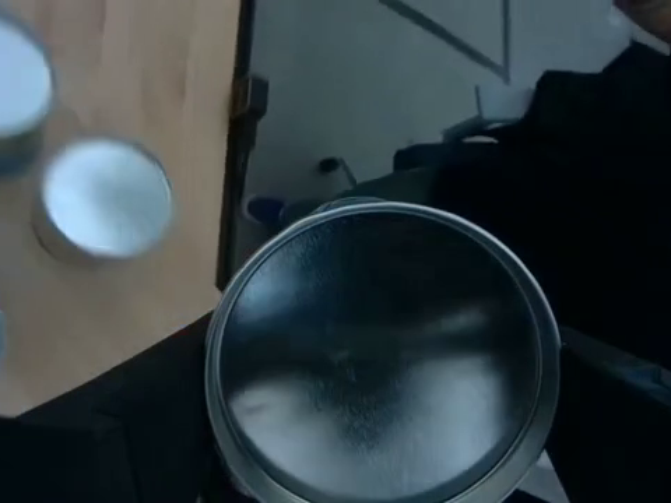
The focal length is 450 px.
- Would a 30 centimetres advance of the TCP along its approach vector fall short of the can located at (x=105, y=208)? Return a boolean.
- false
- Looking at the gripper, is the can located at (x=105, y=208) off to its left or its right?
- left
